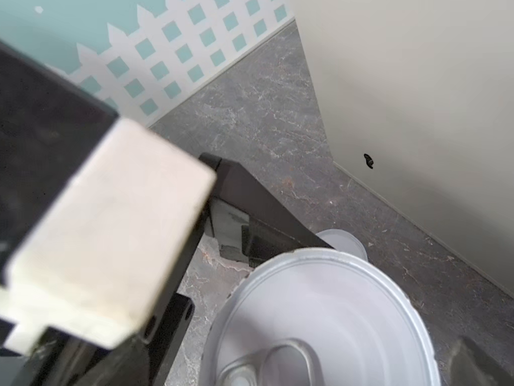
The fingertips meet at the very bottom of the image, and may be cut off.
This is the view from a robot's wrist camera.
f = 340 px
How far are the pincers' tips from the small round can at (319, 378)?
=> 0.4 inches
